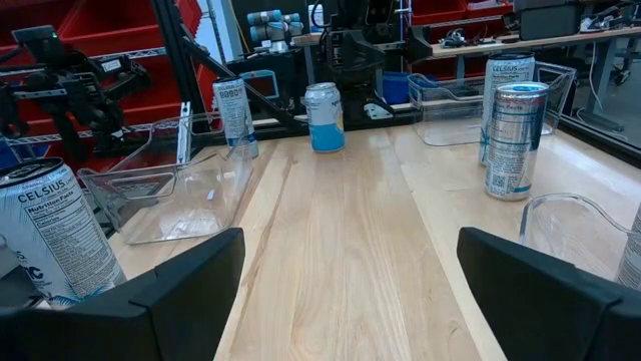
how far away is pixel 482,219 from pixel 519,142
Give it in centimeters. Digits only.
10
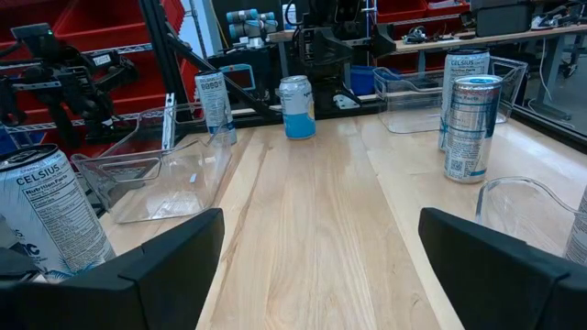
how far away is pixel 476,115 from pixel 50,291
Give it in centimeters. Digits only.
41
